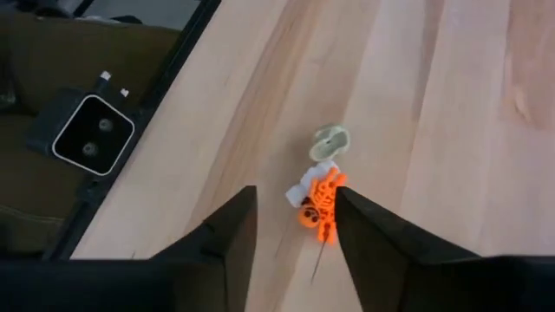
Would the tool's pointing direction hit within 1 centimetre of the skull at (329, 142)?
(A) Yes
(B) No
(B)
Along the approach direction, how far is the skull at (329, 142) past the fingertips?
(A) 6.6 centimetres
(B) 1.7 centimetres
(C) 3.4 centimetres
(A)
